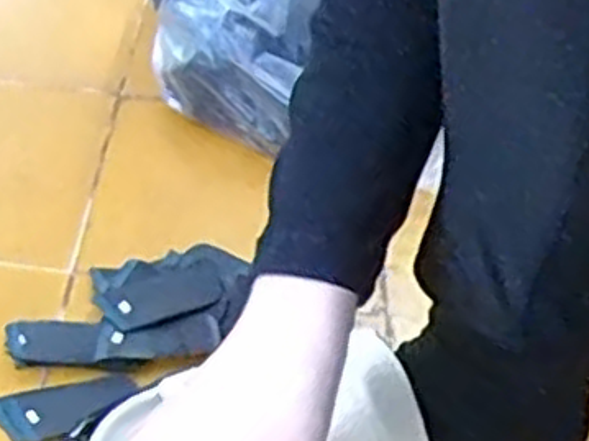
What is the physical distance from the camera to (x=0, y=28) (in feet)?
2.701

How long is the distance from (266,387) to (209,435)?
2.7 cm

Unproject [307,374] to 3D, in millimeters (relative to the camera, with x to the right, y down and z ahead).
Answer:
(4, 55, 354)

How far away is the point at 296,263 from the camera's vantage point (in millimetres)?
366

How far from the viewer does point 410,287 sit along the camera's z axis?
0.465 m

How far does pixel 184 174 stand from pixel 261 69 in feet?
0.300

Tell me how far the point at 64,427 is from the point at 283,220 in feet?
0.727

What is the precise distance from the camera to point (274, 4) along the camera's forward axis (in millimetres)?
738

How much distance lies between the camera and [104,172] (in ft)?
2.277

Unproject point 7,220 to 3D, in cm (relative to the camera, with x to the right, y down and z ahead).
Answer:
(-19.3, -0.1, 64.7)

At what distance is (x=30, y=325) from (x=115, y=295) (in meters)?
0.055

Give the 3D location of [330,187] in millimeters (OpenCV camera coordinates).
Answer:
(12, -12, 371)

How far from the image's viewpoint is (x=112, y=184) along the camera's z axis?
0.686 metres

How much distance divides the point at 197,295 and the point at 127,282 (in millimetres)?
45

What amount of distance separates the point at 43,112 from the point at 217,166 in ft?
0.476

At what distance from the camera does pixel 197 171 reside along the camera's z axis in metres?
0.703

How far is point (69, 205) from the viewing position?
666 mm

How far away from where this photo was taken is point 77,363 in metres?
0.557
